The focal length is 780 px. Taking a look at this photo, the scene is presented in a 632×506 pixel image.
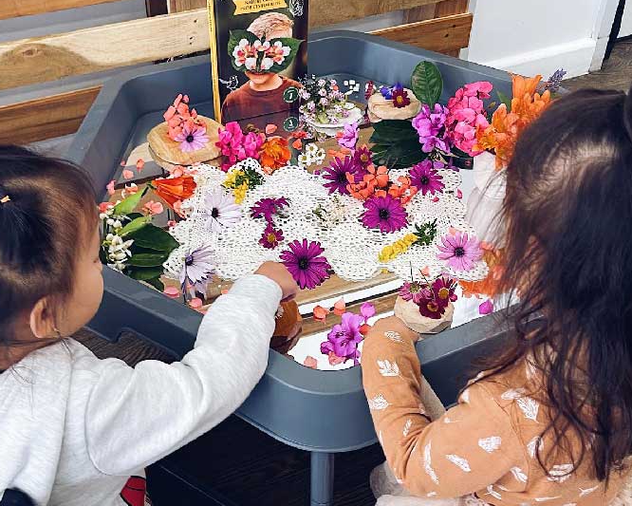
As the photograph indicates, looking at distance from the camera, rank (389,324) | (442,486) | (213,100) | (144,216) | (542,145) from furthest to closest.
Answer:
(213,100)
(144,216)
(389,324)
(442,486)
(542,145)

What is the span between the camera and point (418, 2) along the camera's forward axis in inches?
68.1

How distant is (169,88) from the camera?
1326 mm

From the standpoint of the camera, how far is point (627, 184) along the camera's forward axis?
0.58m

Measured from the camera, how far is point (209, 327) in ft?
2.66

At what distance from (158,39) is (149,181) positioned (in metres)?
0.45

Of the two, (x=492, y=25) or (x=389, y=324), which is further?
(x=492, y=25)

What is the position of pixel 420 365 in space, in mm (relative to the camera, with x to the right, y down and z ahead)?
(112, 120, 832)

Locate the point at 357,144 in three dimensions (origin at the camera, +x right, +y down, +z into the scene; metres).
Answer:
(0.07, -0.17, 1.25)

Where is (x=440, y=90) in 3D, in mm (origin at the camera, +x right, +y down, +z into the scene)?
(207, -269, 1291)

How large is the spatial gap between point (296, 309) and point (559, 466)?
1.17 ft

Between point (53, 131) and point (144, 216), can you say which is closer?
point (144, 216)

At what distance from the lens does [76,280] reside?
0.69 m

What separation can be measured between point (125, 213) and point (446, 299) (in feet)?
1.43

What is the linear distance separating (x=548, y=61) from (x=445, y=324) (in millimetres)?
1509

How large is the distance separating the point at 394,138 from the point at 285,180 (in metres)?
0.20

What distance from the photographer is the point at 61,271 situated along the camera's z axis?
2.18 ft

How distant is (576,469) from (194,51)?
1.12 metres

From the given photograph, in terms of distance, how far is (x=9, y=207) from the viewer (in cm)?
62

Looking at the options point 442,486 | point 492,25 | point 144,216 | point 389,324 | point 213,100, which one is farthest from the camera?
point 492,25

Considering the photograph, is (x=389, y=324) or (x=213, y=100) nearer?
(x=389, y=324)

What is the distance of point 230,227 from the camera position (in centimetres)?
109

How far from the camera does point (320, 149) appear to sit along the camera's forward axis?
1.24 m
